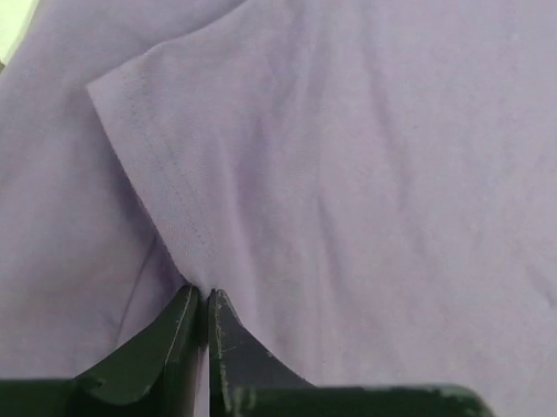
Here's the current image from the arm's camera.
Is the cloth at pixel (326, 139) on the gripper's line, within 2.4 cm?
nope
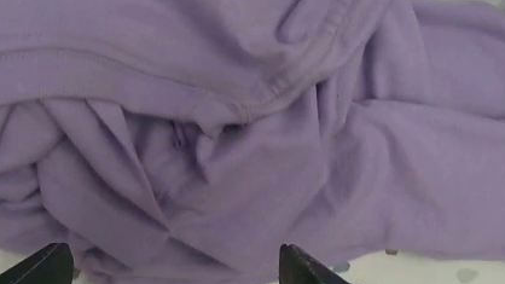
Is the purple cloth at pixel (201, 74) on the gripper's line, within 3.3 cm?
yep
